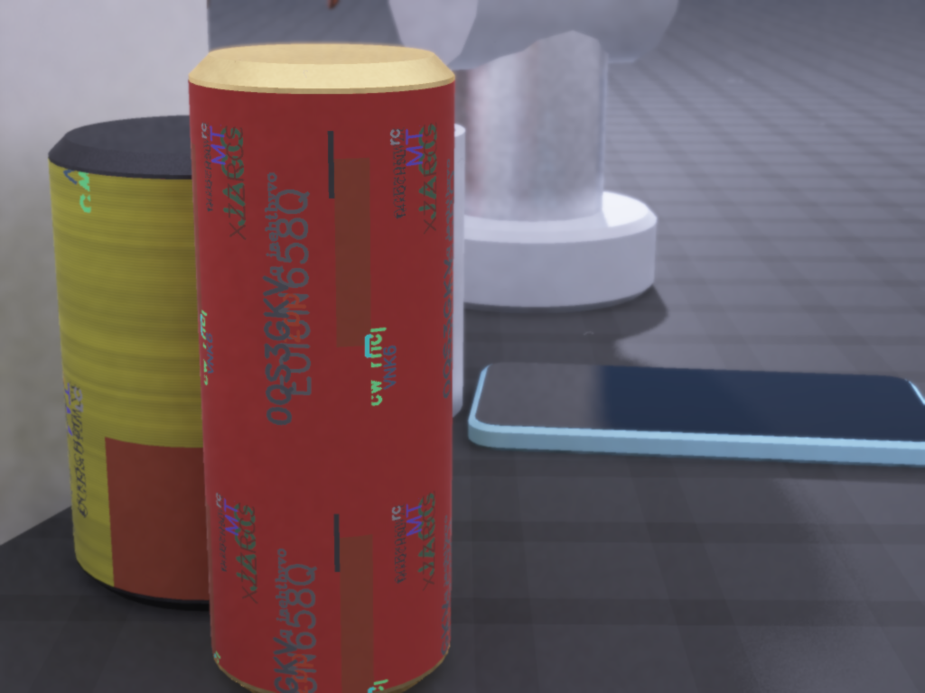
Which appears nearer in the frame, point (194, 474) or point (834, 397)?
point (194, 474)

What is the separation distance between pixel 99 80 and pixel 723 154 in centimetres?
69.6

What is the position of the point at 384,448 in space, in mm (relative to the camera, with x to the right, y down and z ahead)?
(-16, 20, 297)

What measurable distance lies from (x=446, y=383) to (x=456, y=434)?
0.171 m

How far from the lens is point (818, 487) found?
1.436ft

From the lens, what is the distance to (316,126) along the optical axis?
0.903 ft

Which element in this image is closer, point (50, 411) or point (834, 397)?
point (50, 411)

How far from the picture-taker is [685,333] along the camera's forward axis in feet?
1.959

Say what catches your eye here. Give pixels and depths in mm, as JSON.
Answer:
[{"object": "phone", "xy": [699, 414], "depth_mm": 475}]

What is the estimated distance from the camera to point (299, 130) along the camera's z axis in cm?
27.6

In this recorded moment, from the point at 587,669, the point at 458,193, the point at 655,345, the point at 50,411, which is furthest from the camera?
the point at 655,345

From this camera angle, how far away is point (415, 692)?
0.321m

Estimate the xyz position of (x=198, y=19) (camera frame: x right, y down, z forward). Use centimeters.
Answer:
(-8.0, -9.9, 44.9)

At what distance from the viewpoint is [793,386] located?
1.654 feet

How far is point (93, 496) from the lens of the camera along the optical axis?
35.5cm

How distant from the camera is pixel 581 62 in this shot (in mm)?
623

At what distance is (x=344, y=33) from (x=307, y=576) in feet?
5.903

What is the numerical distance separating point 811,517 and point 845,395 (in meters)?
0.090
